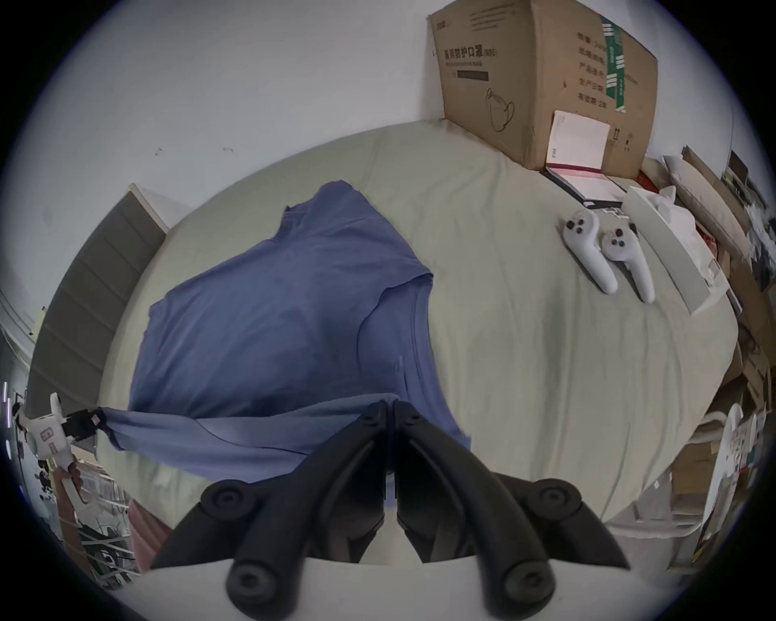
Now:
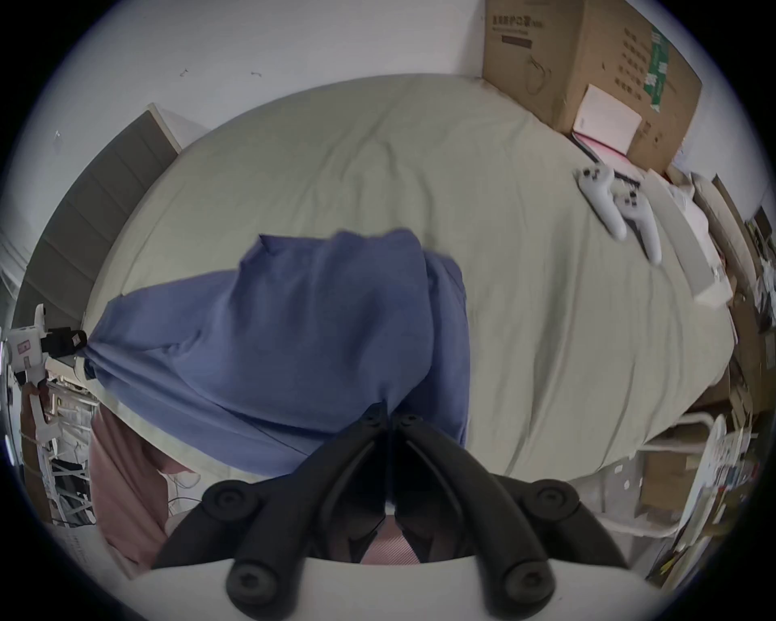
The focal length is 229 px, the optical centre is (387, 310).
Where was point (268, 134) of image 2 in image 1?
[249, 227]
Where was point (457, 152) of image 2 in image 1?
[439, 242]
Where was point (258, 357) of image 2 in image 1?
hidden
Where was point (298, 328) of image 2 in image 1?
hidden
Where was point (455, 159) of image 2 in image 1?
[438, 253]
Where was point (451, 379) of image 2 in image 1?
hidden
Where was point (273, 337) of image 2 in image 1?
hidden
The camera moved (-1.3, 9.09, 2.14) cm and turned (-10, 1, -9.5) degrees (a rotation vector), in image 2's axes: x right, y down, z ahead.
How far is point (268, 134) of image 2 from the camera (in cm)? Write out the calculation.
Match in image 1: (249, 227)
Lens distortion: too large to triangulate
Depth ~ 39.2 cm
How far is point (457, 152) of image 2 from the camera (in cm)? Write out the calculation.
Match in image 1: (439, 242)
Lens distortion: too large to triangulate
Depth ~ 26.7 cm
